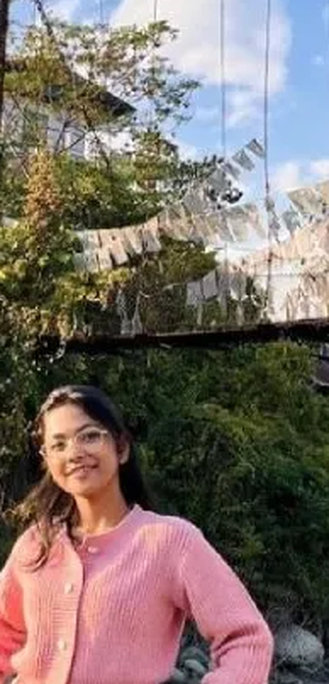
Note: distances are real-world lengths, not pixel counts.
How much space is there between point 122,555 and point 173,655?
0.18 metres

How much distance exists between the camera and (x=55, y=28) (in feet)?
64.4

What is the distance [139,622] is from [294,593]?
12.4 metres

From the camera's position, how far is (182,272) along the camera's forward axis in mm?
14641

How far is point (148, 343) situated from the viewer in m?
12.3

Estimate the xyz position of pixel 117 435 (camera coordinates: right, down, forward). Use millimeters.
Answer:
(-81, 161, 2226)

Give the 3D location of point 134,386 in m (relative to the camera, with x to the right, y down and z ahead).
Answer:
(-0.34, 0.50, 14.59)

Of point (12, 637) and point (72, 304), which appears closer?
point (12, 637)

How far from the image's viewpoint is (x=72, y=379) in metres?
14.1

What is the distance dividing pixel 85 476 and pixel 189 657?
1055cm

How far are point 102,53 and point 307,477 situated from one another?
8.48 metres

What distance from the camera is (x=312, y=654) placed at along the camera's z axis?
1341 cm

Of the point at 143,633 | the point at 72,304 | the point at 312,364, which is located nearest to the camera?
the point at 143,633

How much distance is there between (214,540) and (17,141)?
5.70m

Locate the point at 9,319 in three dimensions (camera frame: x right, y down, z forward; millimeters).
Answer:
(-1637, -235, 13471)

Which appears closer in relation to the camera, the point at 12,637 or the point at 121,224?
the point at 12,637

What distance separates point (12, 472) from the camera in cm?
1384

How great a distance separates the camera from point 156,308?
14.2m

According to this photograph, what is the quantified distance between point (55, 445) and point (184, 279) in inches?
490

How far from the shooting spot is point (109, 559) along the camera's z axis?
6.89 ft

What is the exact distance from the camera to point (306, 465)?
14997mm

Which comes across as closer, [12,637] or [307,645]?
[12,637]

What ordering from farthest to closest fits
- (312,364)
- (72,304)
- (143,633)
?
(312,364) > (72,304) > (143,633)
